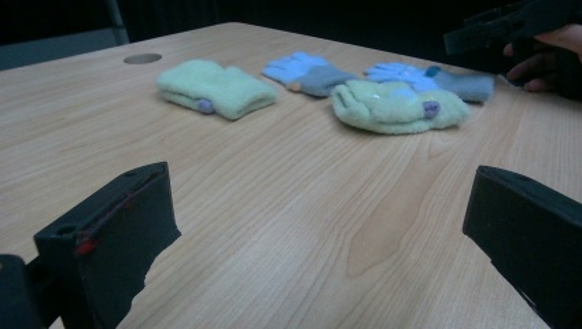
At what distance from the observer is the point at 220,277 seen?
143mm

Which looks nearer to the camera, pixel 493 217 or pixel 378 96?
pixel 493 217

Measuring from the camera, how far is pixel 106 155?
0.22 m

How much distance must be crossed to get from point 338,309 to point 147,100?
0.27 metres

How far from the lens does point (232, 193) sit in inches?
7.53

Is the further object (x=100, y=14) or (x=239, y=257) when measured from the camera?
(x=100, y=14)

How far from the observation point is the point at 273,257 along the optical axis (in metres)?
0.15

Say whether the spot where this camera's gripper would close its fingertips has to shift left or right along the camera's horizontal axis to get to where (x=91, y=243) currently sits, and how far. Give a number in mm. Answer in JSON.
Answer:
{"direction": "left", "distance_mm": 49}

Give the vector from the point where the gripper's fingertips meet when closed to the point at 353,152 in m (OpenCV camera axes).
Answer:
(0.039, -0.017, 0.117)

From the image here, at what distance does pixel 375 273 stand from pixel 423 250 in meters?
0.03

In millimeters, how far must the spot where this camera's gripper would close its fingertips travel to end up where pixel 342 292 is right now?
59

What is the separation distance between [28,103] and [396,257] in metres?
0.36

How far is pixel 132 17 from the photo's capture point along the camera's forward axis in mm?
1562

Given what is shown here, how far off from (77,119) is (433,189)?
0.989ft

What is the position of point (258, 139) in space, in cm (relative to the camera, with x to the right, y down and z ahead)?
(-2.6, -2.1, 24.5)

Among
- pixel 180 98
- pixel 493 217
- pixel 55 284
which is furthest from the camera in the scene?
pixel 180 98

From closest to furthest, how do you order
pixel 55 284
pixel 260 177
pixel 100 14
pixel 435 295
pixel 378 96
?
1. pixel 55 284
2. pixel 435 295
3. pixel 260 177
4. pixel 378 96
5. pixel 100 14

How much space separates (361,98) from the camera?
252 millimetres

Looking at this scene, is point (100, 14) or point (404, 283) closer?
point (404, 283)

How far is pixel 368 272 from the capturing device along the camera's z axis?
14.6 cm

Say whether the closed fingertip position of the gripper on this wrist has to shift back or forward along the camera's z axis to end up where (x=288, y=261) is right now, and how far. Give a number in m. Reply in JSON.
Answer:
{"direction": "forward", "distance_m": 0.037}

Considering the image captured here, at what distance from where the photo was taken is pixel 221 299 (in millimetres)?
134

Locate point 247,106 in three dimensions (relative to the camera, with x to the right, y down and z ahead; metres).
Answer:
(-0.040, -0.054, 0.274)

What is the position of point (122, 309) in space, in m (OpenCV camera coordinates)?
(-0.039, 0.033, 0.068)

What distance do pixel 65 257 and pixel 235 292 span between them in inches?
3.66

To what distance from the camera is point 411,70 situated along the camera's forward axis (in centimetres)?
35.6

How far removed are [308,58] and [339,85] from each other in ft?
0.43
